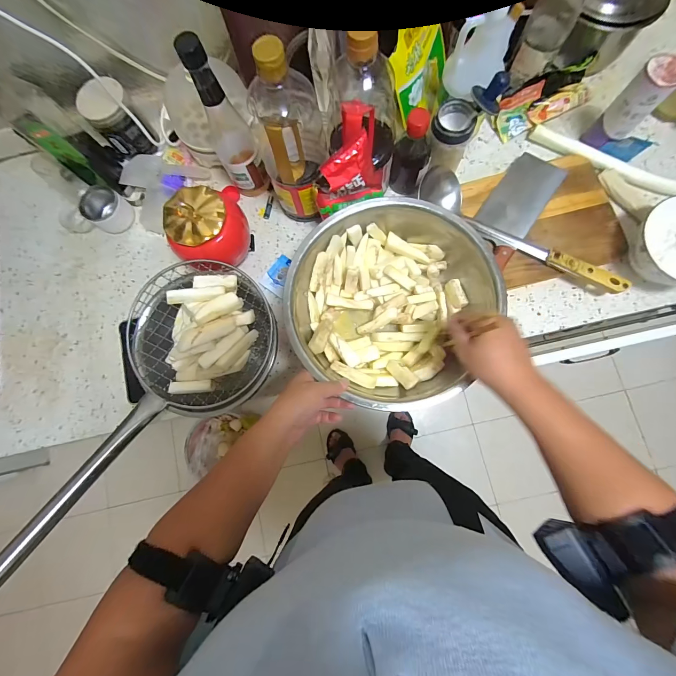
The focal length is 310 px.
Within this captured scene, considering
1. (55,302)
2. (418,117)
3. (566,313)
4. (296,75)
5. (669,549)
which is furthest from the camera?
(55,302)

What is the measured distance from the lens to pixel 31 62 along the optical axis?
51.7 cm

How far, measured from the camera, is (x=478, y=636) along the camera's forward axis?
0.523 ft

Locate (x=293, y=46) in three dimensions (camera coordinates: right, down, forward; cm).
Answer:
(-6.9, -45.2, 48.6)

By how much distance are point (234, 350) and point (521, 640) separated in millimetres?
395

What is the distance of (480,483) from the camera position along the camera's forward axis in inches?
49.86

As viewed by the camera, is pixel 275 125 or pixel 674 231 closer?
pixel 275 125

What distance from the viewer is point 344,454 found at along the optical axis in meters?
1.225

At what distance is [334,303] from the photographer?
1.654 ft

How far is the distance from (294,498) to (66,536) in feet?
3.425

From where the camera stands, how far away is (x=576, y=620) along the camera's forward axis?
165 mm

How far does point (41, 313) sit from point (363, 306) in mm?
590

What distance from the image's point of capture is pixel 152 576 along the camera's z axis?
25.6 centimetres

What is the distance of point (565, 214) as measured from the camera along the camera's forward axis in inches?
20.89

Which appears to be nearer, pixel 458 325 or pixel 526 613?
pixel 526 613

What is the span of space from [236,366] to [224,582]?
25.1 centimetres

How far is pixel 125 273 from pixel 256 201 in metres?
0.279

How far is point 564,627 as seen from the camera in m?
0.160

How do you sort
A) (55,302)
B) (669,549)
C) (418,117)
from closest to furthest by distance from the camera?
(669,549) → (418,117) → (55,302)

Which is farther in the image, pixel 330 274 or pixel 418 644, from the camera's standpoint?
pixel 330 274

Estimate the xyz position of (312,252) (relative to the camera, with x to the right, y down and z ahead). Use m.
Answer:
(-0.039, -0.128, 0.473)

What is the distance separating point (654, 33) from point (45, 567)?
2.489 metres

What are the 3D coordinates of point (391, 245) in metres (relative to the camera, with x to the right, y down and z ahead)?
(0.085, -0.148, 0.503)
